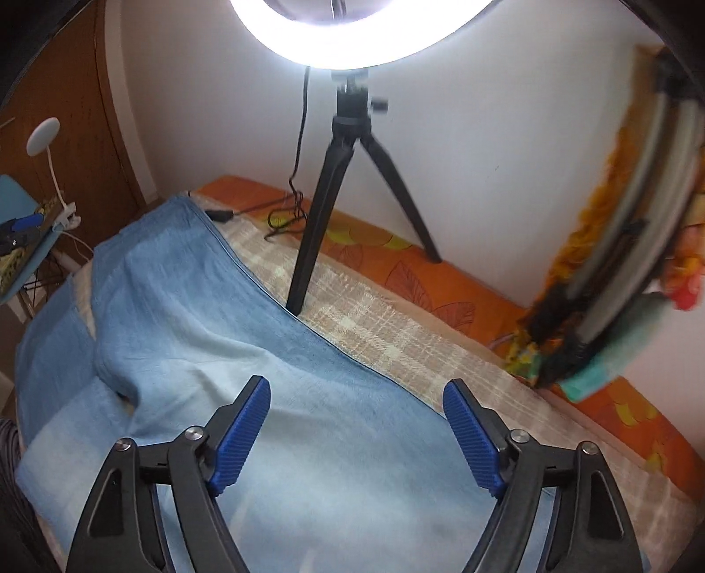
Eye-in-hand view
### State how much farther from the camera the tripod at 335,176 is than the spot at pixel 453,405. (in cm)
8.0 centimeters

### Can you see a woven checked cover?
yes

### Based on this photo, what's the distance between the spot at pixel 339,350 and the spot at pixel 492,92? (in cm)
22.8 centimeters

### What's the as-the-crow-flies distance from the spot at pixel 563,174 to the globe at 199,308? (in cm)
no globe in view

